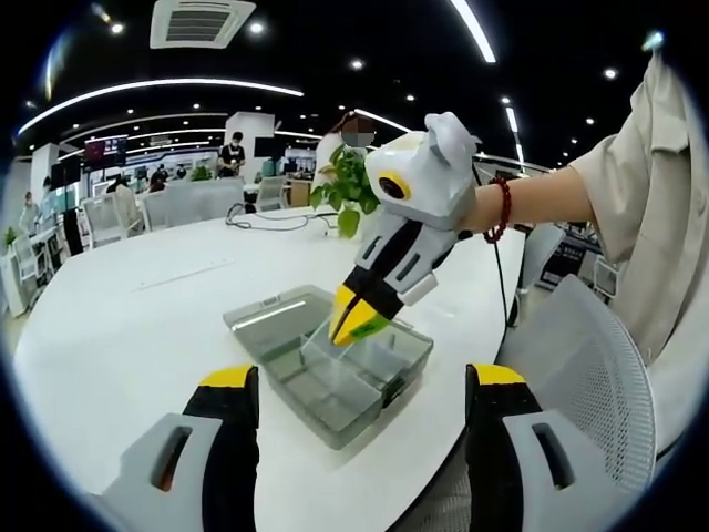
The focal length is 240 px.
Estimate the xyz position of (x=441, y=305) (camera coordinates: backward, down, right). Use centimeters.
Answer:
(-42.5, 7.7, 15.5)

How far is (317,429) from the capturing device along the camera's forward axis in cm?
18.1

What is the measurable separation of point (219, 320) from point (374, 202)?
0.565 m

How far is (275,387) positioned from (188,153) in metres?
6.451

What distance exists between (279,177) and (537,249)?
9.795 ft

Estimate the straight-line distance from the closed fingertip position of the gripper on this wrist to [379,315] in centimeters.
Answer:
6.2

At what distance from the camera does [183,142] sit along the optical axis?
4.017 m

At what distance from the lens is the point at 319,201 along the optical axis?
0.703m

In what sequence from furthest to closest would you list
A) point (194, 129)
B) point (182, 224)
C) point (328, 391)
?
point (194, 129) → point (182, 224) → point (328, 391)

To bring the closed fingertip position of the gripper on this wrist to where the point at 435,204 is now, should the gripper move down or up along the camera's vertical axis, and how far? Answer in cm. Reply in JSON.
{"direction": "up", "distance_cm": 10.0}

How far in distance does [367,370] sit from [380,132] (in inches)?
234.87

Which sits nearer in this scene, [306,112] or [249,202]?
[249,202]

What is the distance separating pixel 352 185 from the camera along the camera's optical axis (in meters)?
0.694

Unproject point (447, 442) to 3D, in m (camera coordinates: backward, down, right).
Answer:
(-0.169, 0.175, 0.085)

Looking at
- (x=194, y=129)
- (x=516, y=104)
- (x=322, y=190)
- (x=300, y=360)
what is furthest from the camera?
(x=194, y=129)

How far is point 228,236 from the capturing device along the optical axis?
717mm

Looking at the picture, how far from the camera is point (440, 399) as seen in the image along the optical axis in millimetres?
223

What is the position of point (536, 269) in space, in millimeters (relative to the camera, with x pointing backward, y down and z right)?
(-1016, 27, 967)

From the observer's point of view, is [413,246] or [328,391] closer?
[413,246]

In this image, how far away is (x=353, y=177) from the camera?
2.283 feet

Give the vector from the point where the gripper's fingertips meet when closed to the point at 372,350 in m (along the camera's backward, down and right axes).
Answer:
(-0.135, 0.038, 0.010)

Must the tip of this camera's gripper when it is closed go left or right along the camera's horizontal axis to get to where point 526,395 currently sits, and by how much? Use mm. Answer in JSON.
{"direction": "right", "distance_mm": 70}

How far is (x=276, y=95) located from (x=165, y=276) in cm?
532.7

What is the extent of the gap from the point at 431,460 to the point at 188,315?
1.297 ft

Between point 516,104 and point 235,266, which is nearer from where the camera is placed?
point 235,266

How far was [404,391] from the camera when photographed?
9.26 inches

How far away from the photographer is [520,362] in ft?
0.771
